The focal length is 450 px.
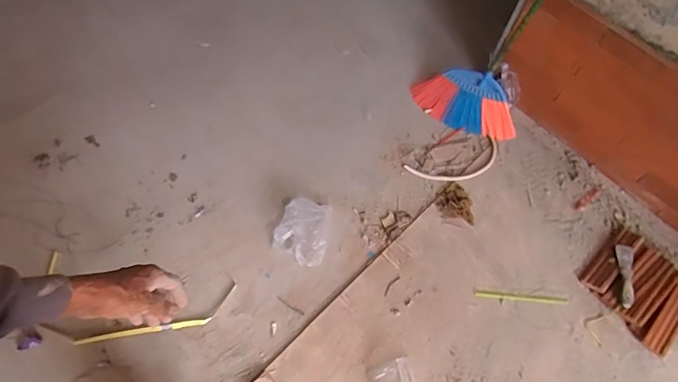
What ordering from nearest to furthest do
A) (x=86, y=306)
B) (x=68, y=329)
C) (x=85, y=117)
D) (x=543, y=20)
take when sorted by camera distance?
(x=86, y=306)
(x=68, y=329)
(x=543, y=20)
(x=85, y=117)

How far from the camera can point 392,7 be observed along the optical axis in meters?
2.203

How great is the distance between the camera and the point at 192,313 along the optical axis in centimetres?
120.3

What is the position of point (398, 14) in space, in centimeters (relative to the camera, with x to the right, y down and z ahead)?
(29.3, -87.5, 222.0)

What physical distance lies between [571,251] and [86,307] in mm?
1253

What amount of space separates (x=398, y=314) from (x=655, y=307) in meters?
0.686

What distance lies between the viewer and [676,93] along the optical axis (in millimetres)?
1129

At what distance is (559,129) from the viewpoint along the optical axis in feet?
4.815

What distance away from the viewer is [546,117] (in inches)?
57.77

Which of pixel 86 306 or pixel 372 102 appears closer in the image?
pixel 86 306

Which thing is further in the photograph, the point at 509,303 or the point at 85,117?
the point at 85,117

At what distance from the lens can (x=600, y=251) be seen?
4.219ft

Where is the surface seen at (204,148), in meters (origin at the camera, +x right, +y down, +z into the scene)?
(-0.425, -0.133, 1.414)

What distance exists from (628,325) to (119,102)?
1.652 m

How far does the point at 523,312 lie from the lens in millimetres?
1225

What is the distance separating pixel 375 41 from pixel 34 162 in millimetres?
1209

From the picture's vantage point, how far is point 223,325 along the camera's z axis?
3.918ft

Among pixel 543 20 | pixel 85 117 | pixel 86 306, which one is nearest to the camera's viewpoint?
pixel 86 306

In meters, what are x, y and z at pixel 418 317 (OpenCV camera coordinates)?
(0.215, 0.343, 1.218)

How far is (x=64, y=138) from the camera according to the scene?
55.36 inches

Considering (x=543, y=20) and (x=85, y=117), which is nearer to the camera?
(x=543, y=20)

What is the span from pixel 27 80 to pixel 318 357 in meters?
1.300

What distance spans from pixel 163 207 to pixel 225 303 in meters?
0.352
